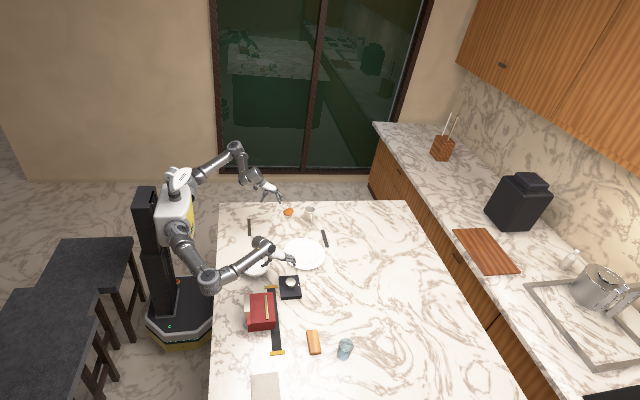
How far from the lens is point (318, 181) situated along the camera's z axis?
4437mm

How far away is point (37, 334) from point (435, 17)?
13.364 feet

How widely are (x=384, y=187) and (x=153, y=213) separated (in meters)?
2.692

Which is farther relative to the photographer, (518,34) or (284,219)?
(518,34)

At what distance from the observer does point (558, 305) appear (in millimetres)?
2106

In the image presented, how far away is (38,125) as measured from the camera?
10.853 ft

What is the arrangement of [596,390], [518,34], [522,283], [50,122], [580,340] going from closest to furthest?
[596,390], [580,340], [522,283], [518,34], [50,122]

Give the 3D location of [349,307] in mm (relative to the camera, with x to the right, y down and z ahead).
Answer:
(172, 627, 1925)

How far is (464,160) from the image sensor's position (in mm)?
3495

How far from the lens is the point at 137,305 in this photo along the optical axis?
8.896 feet

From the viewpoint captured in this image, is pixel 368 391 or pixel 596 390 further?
pixel 596 390

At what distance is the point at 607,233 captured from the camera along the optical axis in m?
2.334

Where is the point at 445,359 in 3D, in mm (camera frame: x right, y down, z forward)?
(667, 848, 1755)

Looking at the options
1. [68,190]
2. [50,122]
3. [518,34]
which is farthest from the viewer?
[68,190]

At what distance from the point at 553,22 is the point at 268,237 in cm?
265.9

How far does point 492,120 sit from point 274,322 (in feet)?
9.770

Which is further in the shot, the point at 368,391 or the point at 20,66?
the point at 20,66

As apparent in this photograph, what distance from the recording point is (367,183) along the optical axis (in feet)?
15.074

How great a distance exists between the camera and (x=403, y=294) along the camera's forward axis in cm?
205.3

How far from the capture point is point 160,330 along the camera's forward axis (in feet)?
7.601

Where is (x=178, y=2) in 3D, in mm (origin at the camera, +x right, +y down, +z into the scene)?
(-1240, -1730, 2893)

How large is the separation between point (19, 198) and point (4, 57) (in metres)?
1.408

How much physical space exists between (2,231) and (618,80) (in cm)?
506.8
